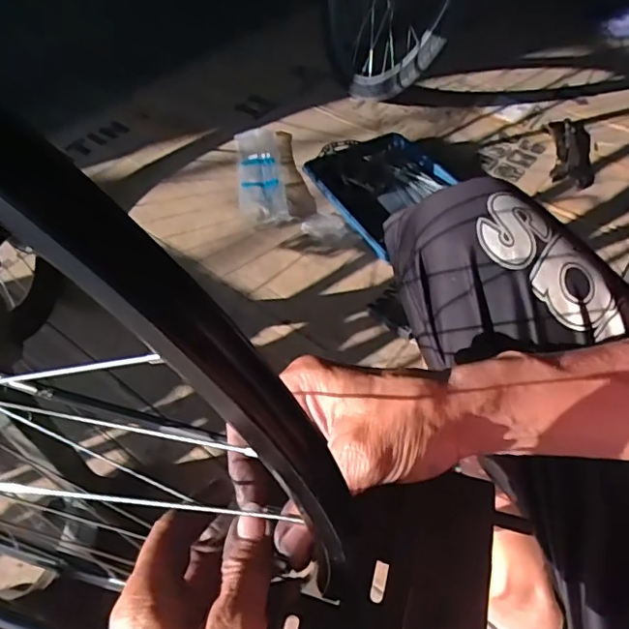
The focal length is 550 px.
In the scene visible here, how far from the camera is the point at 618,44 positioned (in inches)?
56.31

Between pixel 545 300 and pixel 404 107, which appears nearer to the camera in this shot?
pixel 545 300

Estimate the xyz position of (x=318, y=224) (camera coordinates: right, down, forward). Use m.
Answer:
(0.008, -0.167, 1.027)

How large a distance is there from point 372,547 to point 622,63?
151.0cm

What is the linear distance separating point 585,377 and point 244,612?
0.21 meters

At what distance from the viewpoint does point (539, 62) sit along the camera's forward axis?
1.40 meters

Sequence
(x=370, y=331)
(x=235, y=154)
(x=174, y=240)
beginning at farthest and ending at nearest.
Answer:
(x=235, y=154)
(x=174, y=240)
(x=370, y=331)

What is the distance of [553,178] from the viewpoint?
1103mm

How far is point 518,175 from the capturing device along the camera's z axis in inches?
44.37

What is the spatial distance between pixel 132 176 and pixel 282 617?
3.254 ft

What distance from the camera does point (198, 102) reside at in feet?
4.08

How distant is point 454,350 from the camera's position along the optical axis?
1.294 ft

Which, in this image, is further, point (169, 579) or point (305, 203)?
point (305, 203)

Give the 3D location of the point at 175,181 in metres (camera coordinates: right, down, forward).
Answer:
(-0.284, -0.272, 1.125)

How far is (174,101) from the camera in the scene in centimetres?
123.9

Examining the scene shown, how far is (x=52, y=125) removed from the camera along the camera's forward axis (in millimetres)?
1414

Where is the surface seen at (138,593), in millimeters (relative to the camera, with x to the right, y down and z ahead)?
(-74, 118, 232)

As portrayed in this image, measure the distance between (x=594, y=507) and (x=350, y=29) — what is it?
1.22 metres

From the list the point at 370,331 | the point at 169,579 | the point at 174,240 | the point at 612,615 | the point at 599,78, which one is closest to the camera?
the point at 169,579

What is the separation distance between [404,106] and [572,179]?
1.359 ft

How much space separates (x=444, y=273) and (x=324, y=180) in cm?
71.9

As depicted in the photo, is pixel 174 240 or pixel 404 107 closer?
pixel 174 240

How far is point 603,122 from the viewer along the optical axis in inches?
48.85
